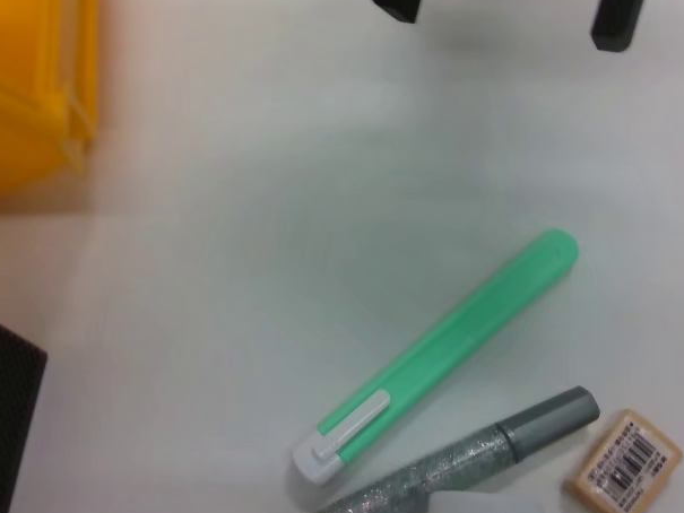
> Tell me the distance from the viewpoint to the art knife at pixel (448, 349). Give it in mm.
244 millimetres.
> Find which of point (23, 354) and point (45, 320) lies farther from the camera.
Point (45, 320).
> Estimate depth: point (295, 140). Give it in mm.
282 millimetres.
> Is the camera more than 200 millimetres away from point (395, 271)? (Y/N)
Y.
